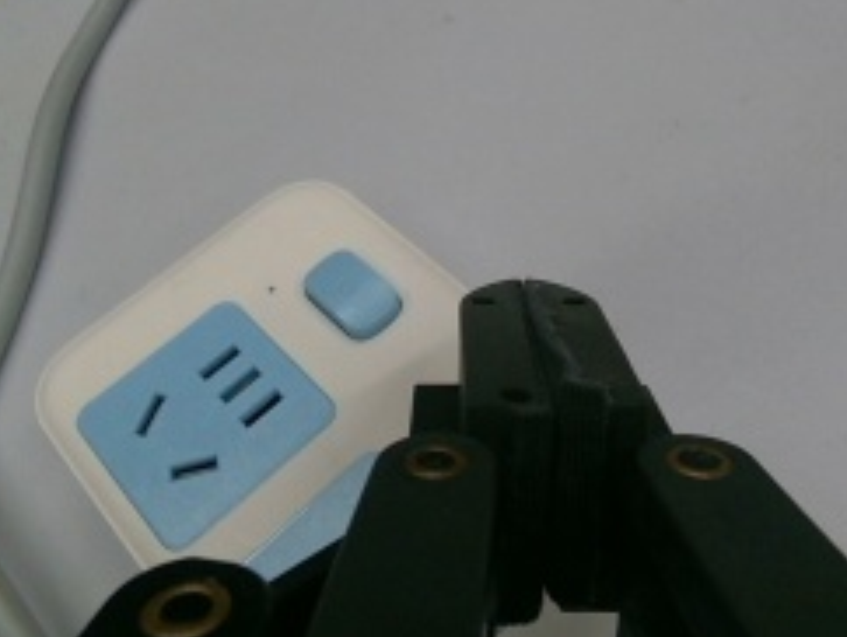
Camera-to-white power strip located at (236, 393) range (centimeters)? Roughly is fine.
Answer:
13 centimetres
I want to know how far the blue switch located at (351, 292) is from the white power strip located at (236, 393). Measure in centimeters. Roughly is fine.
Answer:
3 centimetres
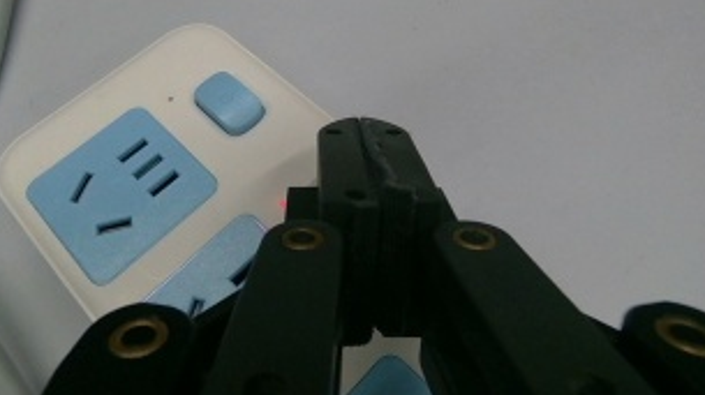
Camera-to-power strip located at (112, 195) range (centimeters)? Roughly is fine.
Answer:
12 centimetres
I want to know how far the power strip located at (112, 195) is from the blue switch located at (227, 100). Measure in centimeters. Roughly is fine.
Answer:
4 centimetres
